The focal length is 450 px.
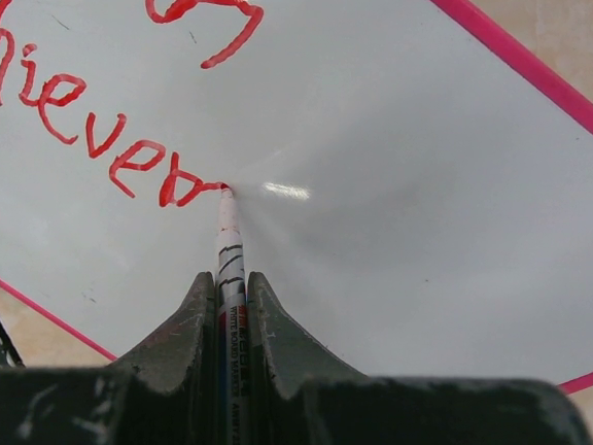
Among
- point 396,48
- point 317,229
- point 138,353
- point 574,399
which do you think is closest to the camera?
point 138,353

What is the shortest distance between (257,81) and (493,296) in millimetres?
123

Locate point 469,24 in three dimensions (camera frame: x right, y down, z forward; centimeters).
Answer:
(4.9, -5.7, 13.2)

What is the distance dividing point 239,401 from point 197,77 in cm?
11.6

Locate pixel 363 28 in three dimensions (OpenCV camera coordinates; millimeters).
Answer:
(20, -60, 139)

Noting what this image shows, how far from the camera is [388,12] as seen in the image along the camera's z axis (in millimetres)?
135

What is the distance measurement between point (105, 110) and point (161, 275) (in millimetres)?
89

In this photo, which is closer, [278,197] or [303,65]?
[303,65]

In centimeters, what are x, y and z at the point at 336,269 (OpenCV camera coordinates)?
(1.6, 2.0, 19.6)

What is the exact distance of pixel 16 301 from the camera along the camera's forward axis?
0.307 meters

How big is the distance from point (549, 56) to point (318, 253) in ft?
0.963

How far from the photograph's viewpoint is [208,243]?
20.6cm

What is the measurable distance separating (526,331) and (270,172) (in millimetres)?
122

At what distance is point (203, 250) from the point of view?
0.209 m

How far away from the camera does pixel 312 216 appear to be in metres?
0.183

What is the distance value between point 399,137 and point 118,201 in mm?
131

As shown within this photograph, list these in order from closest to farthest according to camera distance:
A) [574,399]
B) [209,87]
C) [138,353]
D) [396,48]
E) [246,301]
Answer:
[138,353], [246,301], [396,48], [209,87], [574,399]

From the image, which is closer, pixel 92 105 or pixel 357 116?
pixel 357 116

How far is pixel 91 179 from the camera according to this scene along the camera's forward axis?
0.201m

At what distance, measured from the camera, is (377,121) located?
155 millimetres

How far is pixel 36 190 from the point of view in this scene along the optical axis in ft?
0.704

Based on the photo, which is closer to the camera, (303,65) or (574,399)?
(303,65)

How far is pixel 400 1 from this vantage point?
0.436 ft
